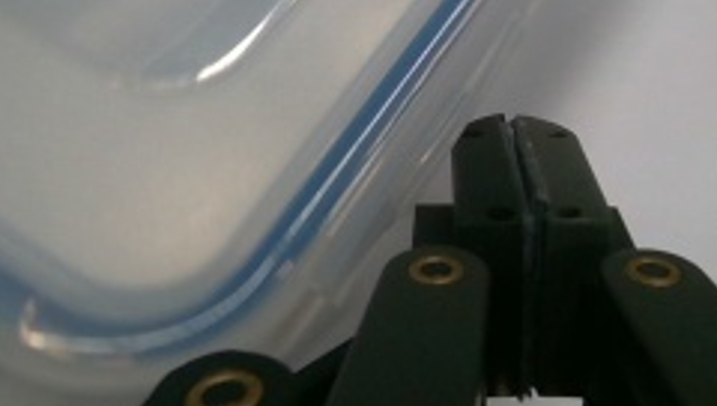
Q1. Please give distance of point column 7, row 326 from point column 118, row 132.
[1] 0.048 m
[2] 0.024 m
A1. 1

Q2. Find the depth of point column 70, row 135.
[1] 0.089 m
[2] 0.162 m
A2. 2

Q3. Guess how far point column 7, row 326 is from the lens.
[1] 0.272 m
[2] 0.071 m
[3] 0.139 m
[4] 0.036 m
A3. 3

